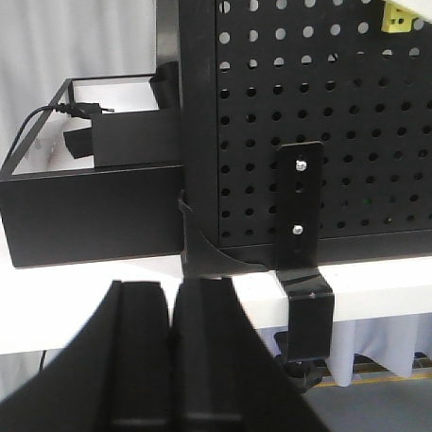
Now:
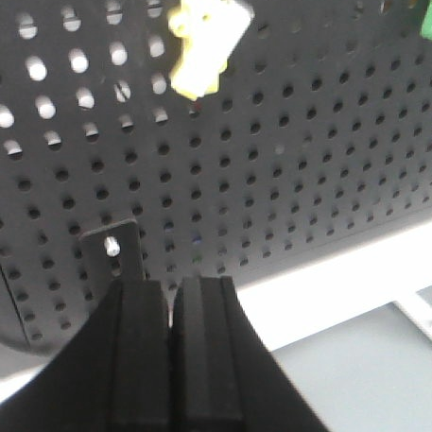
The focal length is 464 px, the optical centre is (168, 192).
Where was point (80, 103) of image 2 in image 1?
[303, 32]
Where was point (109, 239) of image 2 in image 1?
[300, 154]
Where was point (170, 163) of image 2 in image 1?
[360, 97]
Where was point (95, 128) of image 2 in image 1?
[309, 57]
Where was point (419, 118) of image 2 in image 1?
out of view
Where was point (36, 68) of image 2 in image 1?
[281, 0]
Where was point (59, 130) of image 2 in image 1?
[284, 54]
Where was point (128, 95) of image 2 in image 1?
[338, 31]
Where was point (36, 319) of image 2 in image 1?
[229, 218]
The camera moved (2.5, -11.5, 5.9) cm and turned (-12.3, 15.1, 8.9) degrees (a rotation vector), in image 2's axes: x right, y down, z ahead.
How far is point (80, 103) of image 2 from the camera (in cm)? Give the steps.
Match in image 1: (303, 32)
Lens distortion: small
With the camera's turn undone = (303, 32) rotated by (12.3, -15.1, -8.9) degrees = (149, -94)
Disparity in y = -94 - 103 = -197 px
Pixels from centre = -94 - 192 = -286 px
Depth = (focal length · move down - pixels from centre · move ahead) / disparity = (464 · (-11.5) - (-286) · 5.9) / (-197) = (-5336 - (-1687.4)) / (-197) = -3648.6 / (-197) = 18.5 cm
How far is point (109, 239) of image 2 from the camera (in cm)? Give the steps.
Match in image 1: (300, 154)
Lens distortion: small
With the camera's turn undone = (300, 154) rotated by (12.3, -15.1, -8.9) degrees = (162, 43)
Disparity in y = 43 - 239 = -196 px
Pixels from centre = 43 - 192 = -149 px
Depth = (focal length · move down - pixels from centre · move ahead) / disparity = (464 · (-11.5) - (-149) · 5.9) / (-196) = (-5336 - (-879.1)) / (-196) = -4456.9 / (-196) = 22.7 cm
